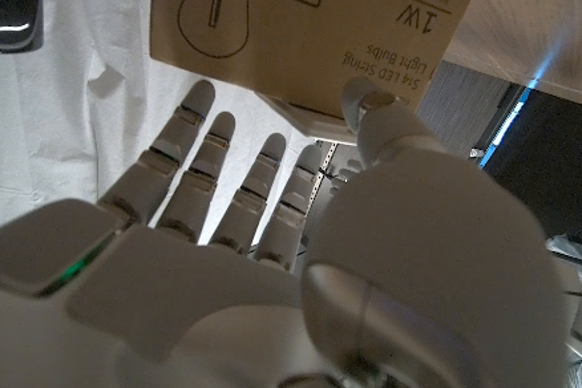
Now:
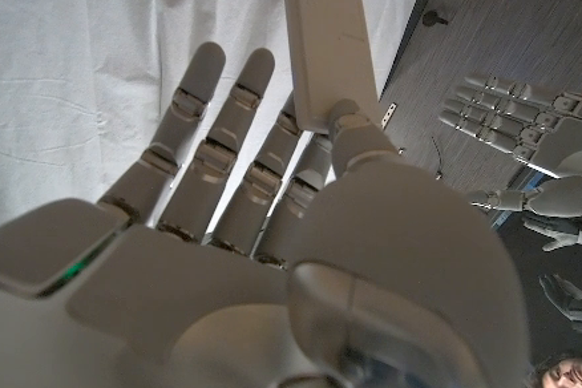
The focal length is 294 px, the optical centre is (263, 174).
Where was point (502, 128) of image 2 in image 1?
hidden
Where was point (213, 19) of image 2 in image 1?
[144, 103]
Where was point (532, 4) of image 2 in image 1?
hidden
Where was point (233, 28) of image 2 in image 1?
[166, 103]
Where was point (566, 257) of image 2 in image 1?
hidden
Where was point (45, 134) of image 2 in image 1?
out of view
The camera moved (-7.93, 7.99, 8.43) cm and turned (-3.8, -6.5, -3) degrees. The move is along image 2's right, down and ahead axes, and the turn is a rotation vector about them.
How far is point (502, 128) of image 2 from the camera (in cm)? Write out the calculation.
Same point in image 1: hidden, so can't triangulate
Depth ≈ 36.9 cm
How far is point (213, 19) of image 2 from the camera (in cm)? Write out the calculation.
Same point in image 1: (144, 103)
Lens distortion: small, but non-square pixels can throw off triangulation
Depth ≈ 58.6 cm
